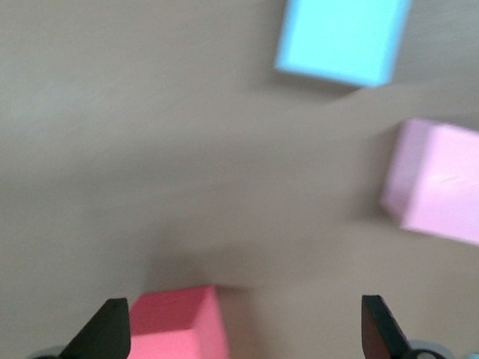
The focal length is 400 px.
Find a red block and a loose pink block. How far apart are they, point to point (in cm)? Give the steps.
Red block: pixel (173, 346), depth ≈ 25.1 cm
Loose pink block: pixel (462, 182), depth ≈ 22.5 cm
Difference across the image ≈ 20.3 cm
Depth difference = 25.1 - 22.5 = 2.6 cm
Straight-line distance = √(difference across the image² + depth difference²) = √(20.3² + 2.6²) = 20.5 cm
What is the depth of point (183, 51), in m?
0.277
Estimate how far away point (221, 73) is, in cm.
27.8
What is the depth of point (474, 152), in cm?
22.1
